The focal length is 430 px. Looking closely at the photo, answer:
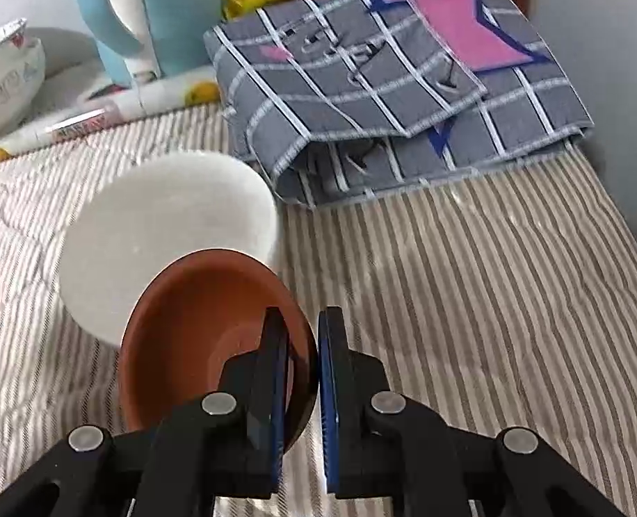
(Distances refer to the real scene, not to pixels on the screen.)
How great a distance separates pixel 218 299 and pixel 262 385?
0.165 feet

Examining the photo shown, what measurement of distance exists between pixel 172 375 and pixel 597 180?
0.308m

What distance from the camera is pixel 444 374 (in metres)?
0.210

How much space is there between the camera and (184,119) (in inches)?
13.88

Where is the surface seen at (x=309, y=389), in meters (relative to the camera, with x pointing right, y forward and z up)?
(-0.002, 0.108, -0.034)

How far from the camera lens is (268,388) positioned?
8.7cm

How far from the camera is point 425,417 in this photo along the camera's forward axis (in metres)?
0.079

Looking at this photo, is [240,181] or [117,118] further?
[117,118]

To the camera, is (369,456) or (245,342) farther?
(245,342)

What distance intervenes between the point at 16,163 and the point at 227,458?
433mm

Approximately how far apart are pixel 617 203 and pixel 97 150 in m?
0.544

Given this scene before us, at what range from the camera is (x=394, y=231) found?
10.35 inches

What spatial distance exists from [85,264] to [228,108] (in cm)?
16.0

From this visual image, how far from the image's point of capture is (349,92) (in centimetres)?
28.4

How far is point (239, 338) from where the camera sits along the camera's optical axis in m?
0.134

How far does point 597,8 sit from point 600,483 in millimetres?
432

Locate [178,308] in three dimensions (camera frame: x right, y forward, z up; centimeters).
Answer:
(-4.4, 13.0, -1.7)

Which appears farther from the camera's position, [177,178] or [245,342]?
[177,178]

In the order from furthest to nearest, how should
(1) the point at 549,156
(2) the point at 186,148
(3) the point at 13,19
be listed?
(3) the point at 13,19, (2) the point at 186,148, (1) the point at 549,156

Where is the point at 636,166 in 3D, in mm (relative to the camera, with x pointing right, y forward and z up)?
(330, 344, 84)

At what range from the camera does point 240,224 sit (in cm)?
23.7

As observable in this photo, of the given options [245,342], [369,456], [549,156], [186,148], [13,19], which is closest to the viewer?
[369,456]

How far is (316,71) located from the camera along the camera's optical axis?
0.952ft
